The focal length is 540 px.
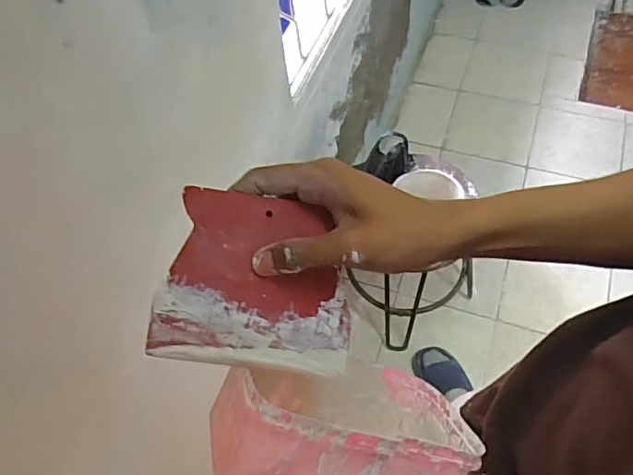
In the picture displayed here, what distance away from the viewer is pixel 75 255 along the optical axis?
62.4 centimetres

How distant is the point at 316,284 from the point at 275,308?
0.100 feet

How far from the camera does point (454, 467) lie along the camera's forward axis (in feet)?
1.20

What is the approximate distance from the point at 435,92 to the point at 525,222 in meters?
1.80

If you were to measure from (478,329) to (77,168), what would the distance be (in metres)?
1.26

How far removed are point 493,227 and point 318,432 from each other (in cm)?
16.7

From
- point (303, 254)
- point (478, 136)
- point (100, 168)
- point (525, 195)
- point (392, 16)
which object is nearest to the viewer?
point (303, 254)

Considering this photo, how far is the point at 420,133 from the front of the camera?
1.91 metres

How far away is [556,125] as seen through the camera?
1.96 metres

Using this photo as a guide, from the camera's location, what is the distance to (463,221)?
34.2 cm

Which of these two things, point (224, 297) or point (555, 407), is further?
point (555, 407)

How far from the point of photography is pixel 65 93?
527mm

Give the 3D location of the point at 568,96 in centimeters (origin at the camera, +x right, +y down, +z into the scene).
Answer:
(95.6, -53.5, 204.3)

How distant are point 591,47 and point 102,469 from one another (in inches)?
89.63

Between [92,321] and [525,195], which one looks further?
[92,321]

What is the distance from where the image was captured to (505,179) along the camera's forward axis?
6.135 feet

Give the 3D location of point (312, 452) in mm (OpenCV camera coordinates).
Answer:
(-2, 131, 333)

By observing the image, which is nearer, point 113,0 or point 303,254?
point 303,254

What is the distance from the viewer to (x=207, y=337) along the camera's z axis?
342 mm

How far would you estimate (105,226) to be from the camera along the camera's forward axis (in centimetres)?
62.9

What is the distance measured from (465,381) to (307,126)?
805 mm

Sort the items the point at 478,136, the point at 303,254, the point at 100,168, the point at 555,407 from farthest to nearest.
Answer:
the point at 478,136, the point at 100,168, the point at 555,407, the point at 303,254

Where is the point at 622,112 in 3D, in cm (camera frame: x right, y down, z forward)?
(110.5, -45.3, 194.5)
